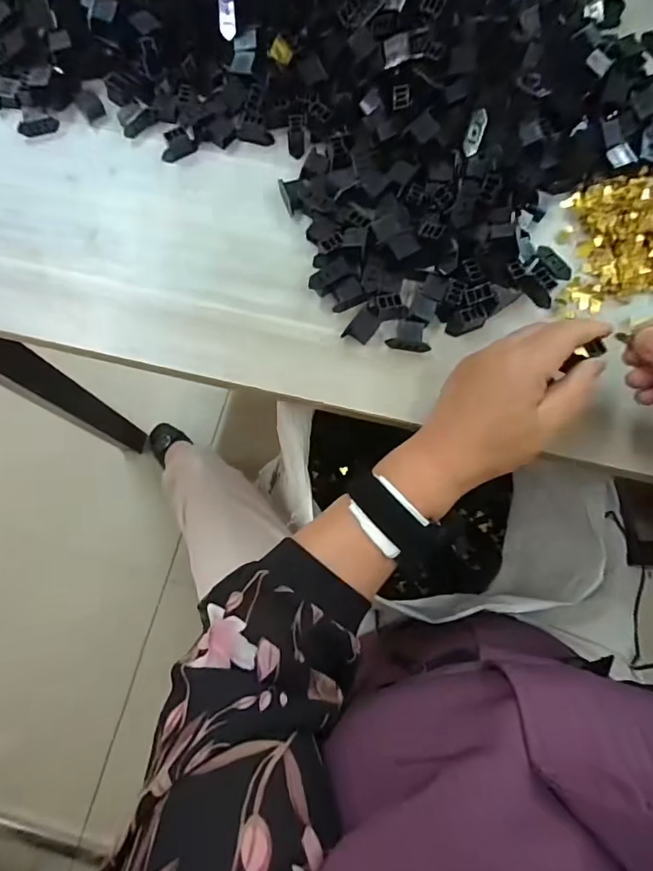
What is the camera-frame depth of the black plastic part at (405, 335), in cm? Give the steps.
Opposite edges: (385, 340), (430, 348)
Actual size across the line of sight ~ 3.4 cm
Apparent size = sqrt((430 - 385)**2 + (348 - 340)**2) = 46 px
Focal length ~ 470 px
Depth = focal length * actual size / apparent size = 470 * 3.4 / 46 = 34.7 cm
